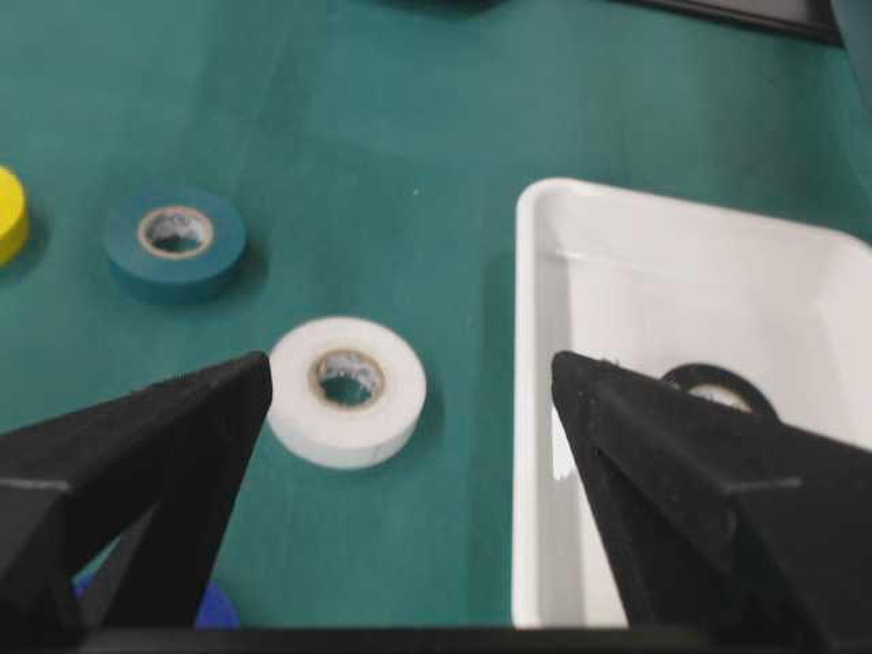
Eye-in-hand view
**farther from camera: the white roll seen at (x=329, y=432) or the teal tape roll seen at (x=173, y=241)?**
My answer is the teal tape roll.

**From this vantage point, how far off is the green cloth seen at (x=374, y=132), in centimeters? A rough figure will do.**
Roughly 56 centimeters from the viewpoint.

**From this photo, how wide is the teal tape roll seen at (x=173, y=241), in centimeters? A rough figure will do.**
I'd estimate 7 centimeters.

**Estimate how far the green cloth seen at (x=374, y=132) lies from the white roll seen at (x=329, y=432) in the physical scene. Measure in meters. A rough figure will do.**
roughly 0.24 meters

